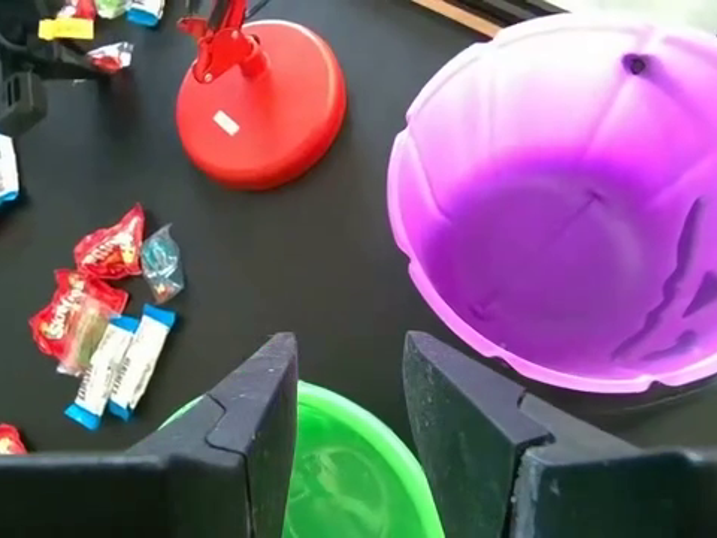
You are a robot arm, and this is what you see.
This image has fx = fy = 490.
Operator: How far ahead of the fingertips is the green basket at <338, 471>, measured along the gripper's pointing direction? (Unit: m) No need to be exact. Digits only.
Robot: 0.17
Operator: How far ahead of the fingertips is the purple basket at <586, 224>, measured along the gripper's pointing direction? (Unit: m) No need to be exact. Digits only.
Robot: 0.22
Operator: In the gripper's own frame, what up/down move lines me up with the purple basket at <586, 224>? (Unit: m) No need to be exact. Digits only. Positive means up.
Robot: -0.03
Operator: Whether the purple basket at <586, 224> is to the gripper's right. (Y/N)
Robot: Y.
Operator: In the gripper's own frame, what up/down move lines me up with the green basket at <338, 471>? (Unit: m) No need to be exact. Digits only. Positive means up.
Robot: -0.19
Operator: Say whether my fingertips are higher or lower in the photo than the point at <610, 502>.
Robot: Higher.
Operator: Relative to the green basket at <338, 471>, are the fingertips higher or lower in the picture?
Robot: Higher.
